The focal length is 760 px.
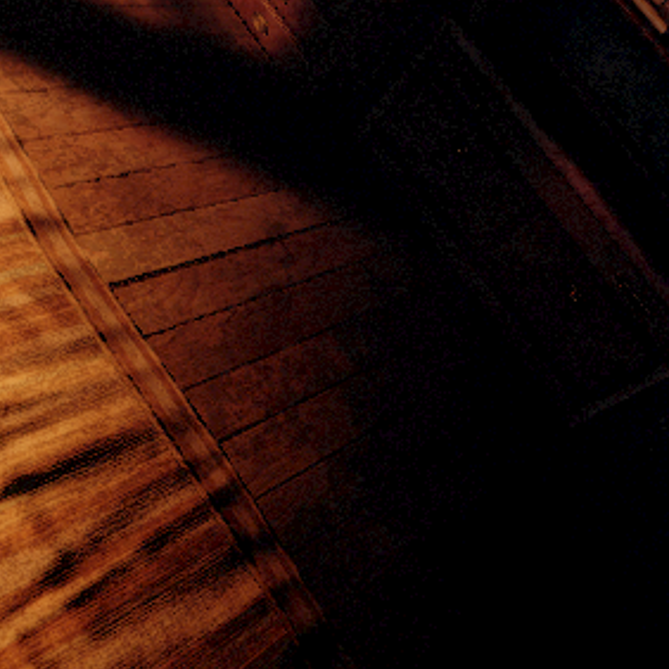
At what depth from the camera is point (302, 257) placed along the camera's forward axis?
366cm

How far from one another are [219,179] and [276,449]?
4.56 ft

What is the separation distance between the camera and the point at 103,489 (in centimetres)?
235

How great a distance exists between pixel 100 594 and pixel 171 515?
0.38 meters

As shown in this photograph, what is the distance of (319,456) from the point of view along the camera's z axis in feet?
9.99

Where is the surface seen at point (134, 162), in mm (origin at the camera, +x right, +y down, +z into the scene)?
(-902, -746, 3341)

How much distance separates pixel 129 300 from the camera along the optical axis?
114 inches

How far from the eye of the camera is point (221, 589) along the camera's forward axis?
7.91ft

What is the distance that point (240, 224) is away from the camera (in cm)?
351

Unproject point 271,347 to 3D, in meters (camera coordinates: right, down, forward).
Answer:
(-0.29, 0.07, 3.22)

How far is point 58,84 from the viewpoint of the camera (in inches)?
131

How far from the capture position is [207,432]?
2.75 m

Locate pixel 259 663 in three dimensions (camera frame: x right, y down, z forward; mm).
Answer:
(-246, 1065, 2347)

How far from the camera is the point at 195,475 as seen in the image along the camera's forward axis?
260cm

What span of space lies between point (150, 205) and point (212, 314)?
22.4 inches

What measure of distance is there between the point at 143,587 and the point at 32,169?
1.72 meters
